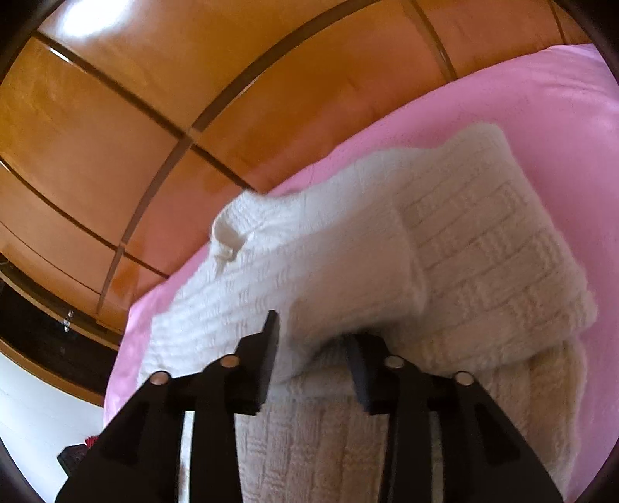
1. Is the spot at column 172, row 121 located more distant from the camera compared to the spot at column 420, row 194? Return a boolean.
true
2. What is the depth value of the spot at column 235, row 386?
approximately 2.8 inches
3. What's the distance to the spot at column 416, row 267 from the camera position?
approximately 4.2 inches
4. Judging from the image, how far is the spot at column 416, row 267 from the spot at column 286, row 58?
approximately 12.3 inches
